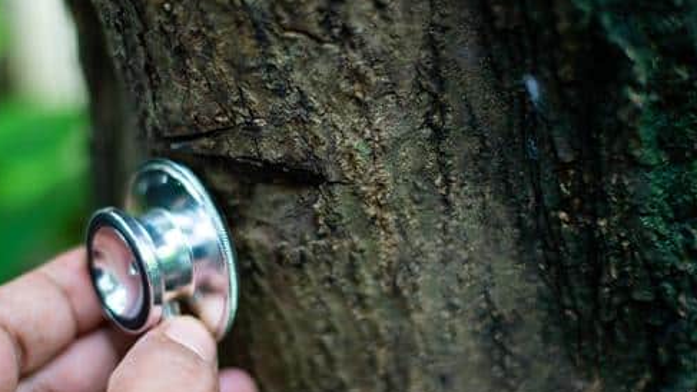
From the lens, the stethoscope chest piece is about 30.5 cm away.
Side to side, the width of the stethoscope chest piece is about 4.4 cm.
